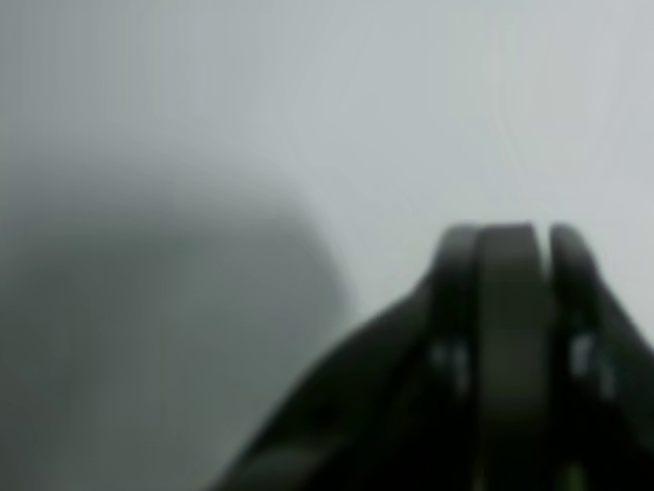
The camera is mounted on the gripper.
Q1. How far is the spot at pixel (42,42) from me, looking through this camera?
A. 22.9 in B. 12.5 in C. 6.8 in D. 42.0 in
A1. C

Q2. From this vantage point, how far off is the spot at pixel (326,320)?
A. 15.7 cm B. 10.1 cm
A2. A

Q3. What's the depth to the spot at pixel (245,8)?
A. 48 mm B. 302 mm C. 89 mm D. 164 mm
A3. D

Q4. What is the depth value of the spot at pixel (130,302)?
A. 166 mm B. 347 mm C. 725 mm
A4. A

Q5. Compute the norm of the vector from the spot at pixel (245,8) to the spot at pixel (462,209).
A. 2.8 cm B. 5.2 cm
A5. B

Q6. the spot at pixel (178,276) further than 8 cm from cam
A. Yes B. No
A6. A

